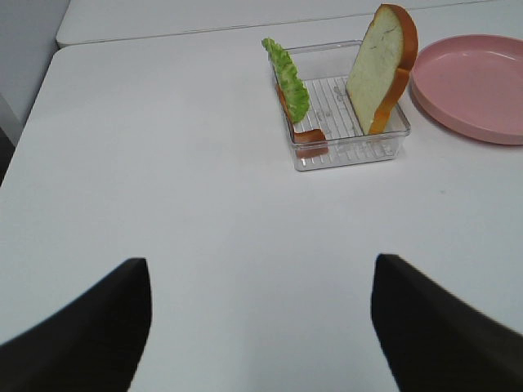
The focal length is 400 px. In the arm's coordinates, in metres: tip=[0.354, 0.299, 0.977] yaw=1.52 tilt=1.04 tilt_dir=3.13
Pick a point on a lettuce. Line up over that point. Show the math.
Lettuce: pixel (288, 77)
Where the gripper would land: below the image
Error right in the image: about 0.028 m
Error up in the image: about 0.358 m
Image right, in the arm's axes = (cos(yaw), sin(yaw)) = (cos(1.52), sin(1.52)) = (0.051, 0.999)
Image up, in the arm's axes = (-sin(yaw), cos(yaw)) = (-0.999, 0.051)
Move = error right * image right + error up * image up = 0.028 * (0.051, 0.999) + 0.358 * (-0.999, 0.051) = (-0.356, 0.046) m
New position = tip + move = (0.354, 0.299) + (-0.356, 0.046) = (-0.002, 0.345) m
Length of the move = sqrt((-0.356)^2 + 0.046^2) = 0.359 m
Lined up before the move (within 0.02 m)? 0.359 >= 0.02, so no
